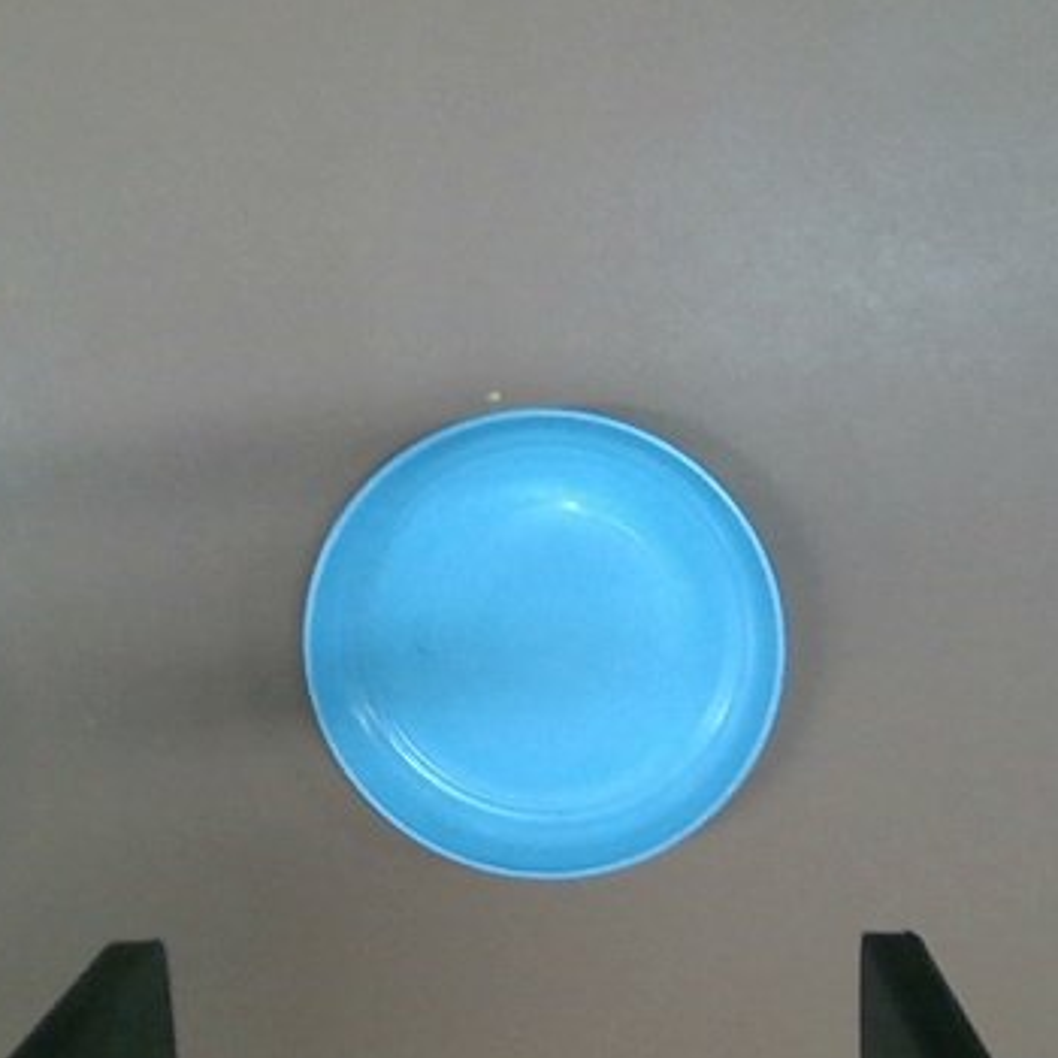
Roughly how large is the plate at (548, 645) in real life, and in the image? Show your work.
Actual span ≈ 20.1 cm
Edge pixels: (306, 643), (784, 643)
Span in the image = 784 − 306 = 478 px
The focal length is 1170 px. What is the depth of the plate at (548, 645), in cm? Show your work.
Depth = focal length × actual span / span in the image = 1170 × 20.1 / 478 = 49.2 cm
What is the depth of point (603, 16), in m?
0.47
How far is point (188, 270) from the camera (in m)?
0.49
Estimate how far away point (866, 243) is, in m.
0.48
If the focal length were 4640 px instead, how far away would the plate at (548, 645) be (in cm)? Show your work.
Depth = focal length × actual span / span in the image = 4640 × 20.1 / 478 = 195.1 cm
